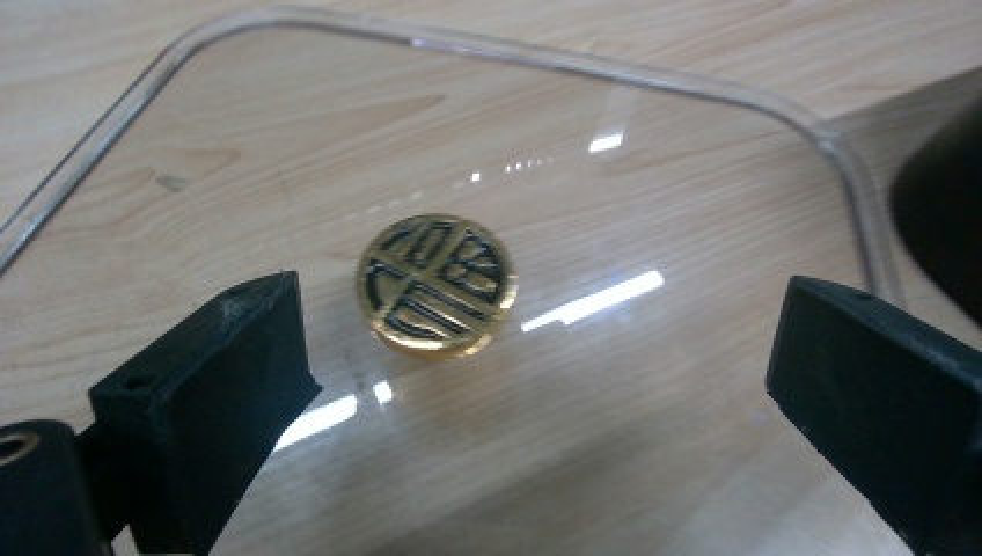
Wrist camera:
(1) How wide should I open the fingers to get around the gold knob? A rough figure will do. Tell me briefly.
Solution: To fit around the gold knob, the fingers should spread 3 centimetres.
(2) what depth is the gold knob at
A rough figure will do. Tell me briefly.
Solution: The range from the camera to the gold knob is 10 centimetres.
